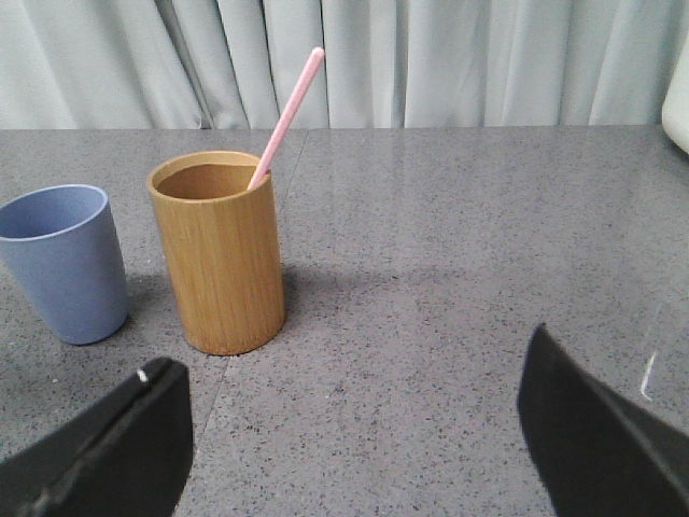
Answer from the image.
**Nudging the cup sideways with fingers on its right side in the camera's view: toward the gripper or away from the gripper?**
Away from the gripper

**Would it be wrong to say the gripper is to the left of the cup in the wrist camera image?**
Yes

